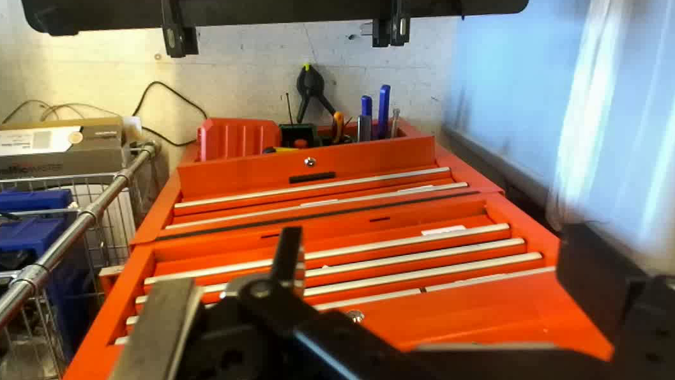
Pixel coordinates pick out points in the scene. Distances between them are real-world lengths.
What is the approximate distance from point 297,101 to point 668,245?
986mm

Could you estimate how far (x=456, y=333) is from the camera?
0.475 m

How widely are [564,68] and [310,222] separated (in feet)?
1.789

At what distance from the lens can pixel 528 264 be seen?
59.8 cm

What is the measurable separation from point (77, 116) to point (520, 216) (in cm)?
118.4

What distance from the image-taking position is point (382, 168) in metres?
1.004

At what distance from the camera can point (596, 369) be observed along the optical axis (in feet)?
0.280

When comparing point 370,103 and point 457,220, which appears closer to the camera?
point 457,220

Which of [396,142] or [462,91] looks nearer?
[396,142]

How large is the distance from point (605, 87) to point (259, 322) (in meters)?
0.754

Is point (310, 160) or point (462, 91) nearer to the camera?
point (310, 160)

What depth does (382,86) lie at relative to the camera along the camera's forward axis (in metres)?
1.379

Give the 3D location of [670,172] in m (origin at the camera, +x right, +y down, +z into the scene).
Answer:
(0.436, -0.024, 0.603)

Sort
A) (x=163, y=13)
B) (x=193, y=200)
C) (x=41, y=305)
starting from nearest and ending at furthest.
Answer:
(x=163, y=13), (x=41, y=305), (x=193, y=200)

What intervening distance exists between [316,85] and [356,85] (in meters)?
0.120

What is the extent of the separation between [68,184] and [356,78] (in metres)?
0.786

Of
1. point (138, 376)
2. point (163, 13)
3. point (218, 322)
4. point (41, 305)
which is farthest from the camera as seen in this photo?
point (41, 305)

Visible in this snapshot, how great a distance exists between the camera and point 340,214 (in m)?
0.792

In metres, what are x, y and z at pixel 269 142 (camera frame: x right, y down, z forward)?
(-0.173, -0.120, 1.192)

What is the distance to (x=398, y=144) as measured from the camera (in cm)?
100.0

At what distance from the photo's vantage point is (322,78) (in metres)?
1.337

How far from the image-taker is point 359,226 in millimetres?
761

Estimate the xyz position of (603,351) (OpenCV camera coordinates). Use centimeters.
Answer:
(28.3, 17.2, 48.8)
